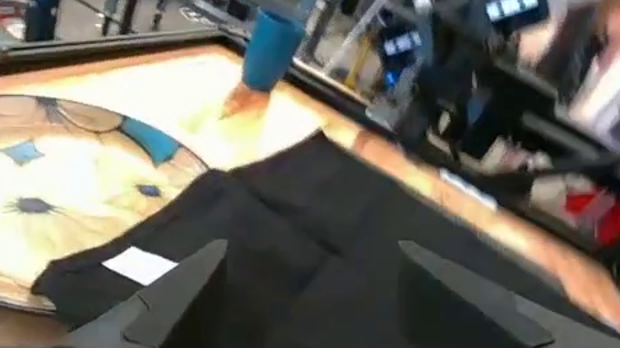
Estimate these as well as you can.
L/R of the flowered ceramic plate at column 7, row 180 w.r.t. gripper	left
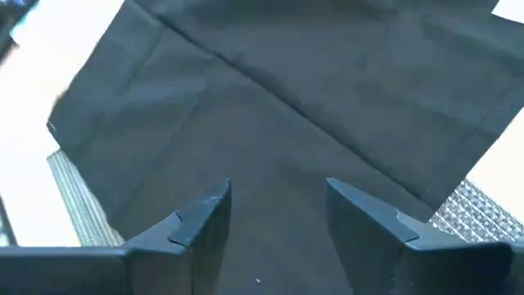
L/R of the small white tag at column 508, row 12 w.r.t. gripper	right
